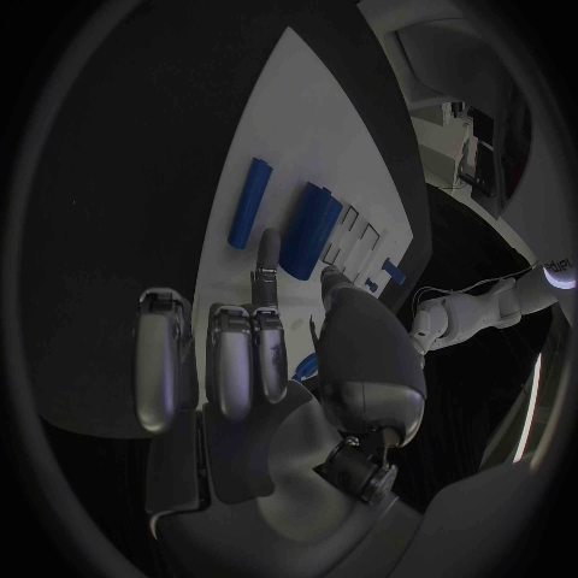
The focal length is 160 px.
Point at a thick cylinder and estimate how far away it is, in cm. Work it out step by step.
Location: (308, 230)
Edge pixels: (289, 223), (327, 241)
Size in the image = sqrt((327 - 289)^2 + (241 - 223)^2) = 42 px
Actual size: about 3.3 cm
Distance = focal length * actual size / size in the image = 160 * 3.3 / 42 = 12.6 cm
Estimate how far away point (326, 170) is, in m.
0.129
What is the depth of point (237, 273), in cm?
14.0
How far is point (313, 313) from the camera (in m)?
0.220
